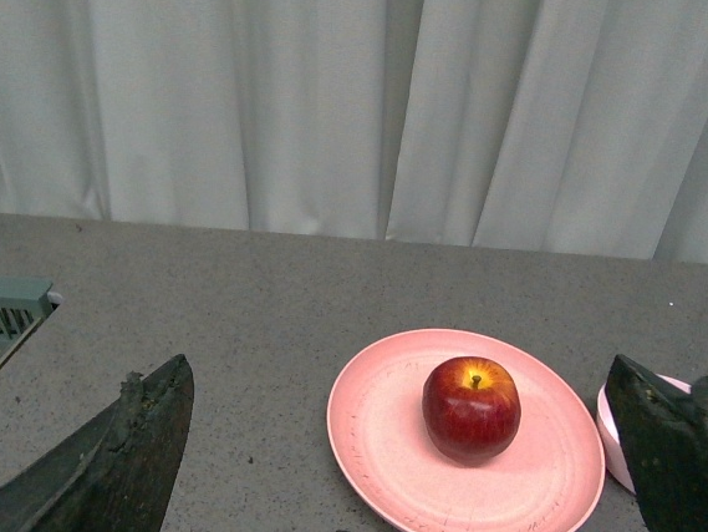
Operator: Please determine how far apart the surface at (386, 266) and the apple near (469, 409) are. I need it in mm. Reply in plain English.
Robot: The real-world distance between the surface at (386, 266) and the apple near (469, 409) is approximately 320 mm.
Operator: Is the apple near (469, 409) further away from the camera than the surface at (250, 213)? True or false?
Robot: False
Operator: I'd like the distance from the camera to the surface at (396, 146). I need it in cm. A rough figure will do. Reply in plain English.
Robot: Seen from the camera, the surface at (396, 146) lies at a depth of 66 cm.
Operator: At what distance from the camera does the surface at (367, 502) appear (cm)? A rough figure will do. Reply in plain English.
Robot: Along the camera's viewing axis, the surface at (367, 502) is 34 cm out.
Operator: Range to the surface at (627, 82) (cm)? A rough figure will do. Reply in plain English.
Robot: From the lens, the surface at (627, 82) is about 60 cm away.
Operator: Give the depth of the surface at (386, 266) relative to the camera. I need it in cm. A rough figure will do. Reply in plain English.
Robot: The distance from the camera to the surface at (386, 266) is 67 cm.
